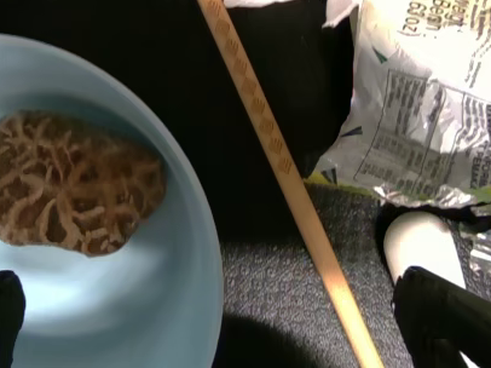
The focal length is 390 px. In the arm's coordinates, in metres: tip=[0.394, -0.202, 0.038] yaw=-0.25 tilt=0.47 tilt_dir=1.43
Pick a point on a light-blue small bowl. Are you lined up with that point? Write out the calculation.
Light-blue small bowl: at (125, 308)
Where the gripper would land: (213, 246)
Offset right in the image: about -0.032 m
Offset up in the image: about -0.024 m
Image right, in the arm's axes = (cos(yaw), sin(yaw)) = (cos(-0.25), sin(-0.25)) = (0.969, -0.247)
Image up, in the arm's axes = (-sin(yaw), cos(yaw)) = (0.247, 0.969)
Move = offset right * image right + offset up * image up = -0.032 * (0.969, -0.247) + (-0.024) * (0.247, 0.969) = (-0.037, -0.015) m
Goal = tip + move = (0.394, -0.202) + (-0.037, -0.015) = (0.357, -0.217) m
Length of the move = sqrt((-0.037)^2 + (-0.015)^2) = 0.040 m
Lined up (within 0.02 m)? 0.040 >= 0.02, so no
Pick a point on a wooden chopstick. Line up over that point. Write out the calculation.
Wooden chopstick: at (213, 10)
Where the gripper would land: (213, 246)
Offset right in the image: about -0.001 m
Offset up in the image: about 0.082 m
Image right, in the arm's axes = (cos(yaw), sin(yaw)) = (cos(-0.25), sin(-0.25)) = (0.969, -0.247)
Image up, in the arm's axes = (-sin(yaw), cos(yaw)) = (0.247, 0.969)
Move = offset right * image right + offset up * image up = -0.001 * (0.969, -0.247) + 0.082 * (0.247, 0.969) = (0.019, 0.080) m
Goal = tip + move = (0.394, -0.202) + (0.019, 0.080) = (0.413, -0.122) m
Length of the move = sqrt(0.019^2 + 0.080^2) = 0.082 m
Lined up already (within 0.02 m)? 0.082 >= 0.02, so no
